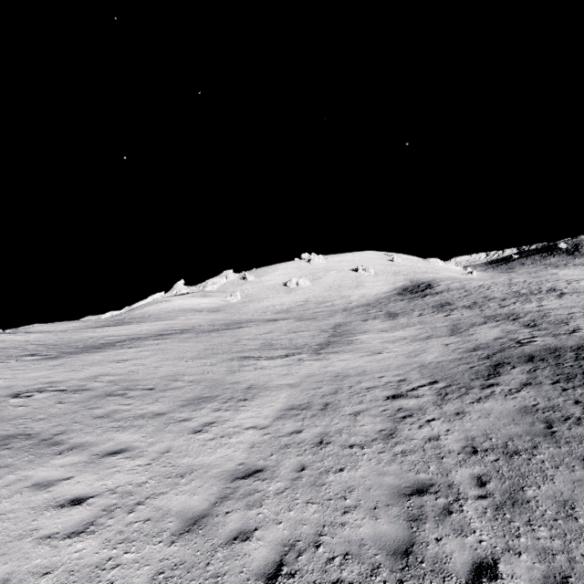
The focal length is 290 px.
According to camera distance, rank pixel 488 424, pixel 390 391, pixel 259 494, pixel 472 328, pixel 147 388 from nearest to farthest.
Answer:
pixel 259 494
pixel 488 424
pixel 390 391
pixel 147 388
pixel 472 328

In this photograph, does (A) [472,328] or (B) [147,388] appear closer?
(B) [147,388]

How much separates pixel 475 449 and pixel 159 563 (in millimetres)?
7720

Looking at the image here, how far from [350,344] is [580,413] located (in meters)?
14.3

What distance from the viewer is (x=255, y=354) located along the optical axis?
2050 centimetres

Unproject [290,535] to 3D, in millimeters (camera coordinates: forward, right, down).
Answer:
(5562, -26, 4633)

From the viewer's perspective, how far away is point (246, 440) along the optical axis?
30.5ft

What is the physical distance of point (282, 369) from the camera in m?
16.8

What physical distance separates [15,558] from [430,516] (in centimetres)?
778

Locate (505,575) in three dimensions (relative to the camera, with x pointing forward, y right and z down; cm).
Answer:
(446, 326, 433)

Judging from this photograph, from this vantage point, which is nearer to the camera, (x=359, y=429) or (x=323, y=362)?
(x=359, y=429)

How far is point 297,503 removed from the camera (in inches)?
251

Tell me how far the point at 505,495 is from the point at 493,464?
1.08 m

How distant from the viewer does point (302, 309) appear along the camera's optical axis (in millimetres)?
61344

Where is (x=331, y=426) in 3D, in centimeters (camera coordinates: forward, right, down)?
(977, 133, 450)

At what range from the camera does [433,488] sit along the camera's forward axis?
6.47 m

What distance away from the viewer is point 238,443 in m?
9.08

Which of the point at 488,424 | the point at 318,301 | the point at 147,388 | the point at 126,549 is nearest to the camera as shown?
the point at 126,549

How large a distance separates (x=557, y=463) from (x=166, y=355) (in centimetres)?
2031

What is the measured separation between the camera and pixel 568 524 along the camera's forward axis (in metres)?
5.18

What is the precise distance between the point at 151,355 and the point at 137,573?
17179mm

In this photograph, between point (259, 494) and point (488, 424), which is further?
point (488, 424)

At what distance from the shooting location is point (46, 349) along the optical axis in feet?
79.7
